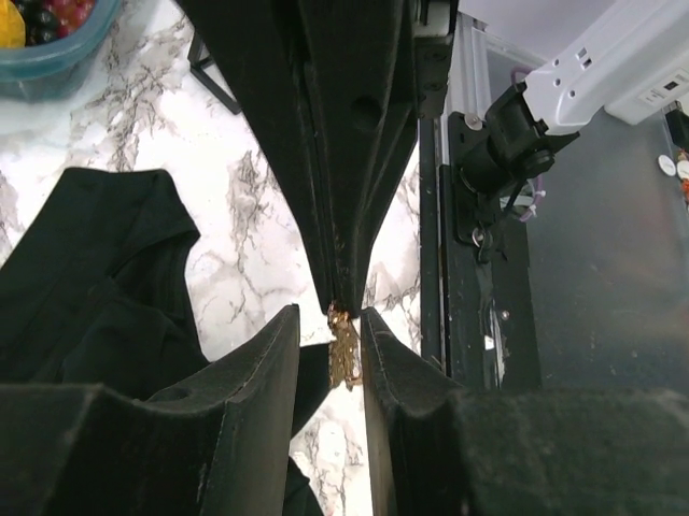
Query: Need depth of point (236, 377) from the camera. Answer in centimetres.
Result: Close to 8.6 cm.
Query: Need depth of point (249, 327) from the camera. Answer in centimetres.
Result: Close to 38.4 cm.
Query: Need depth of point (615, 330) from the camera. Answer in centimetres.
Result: Close to 56.6 cm.
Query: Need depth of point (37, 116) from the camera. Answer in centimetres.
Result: Close to 37.4 cm.
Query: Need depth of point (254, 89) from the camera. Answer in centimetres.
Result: Close to 10.3 cm.
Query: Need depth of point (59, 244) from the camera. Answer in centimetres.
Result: Close to 33.8 cm.
